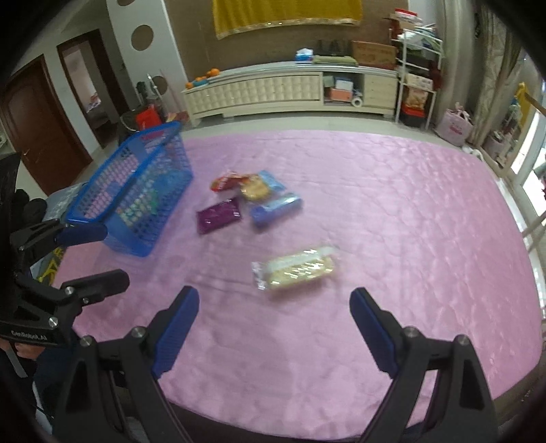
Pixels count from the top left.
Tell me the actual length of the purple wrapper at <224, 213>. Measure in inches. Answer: 2.8
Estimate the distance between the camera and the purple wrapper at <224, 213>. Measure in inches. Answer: 13.0
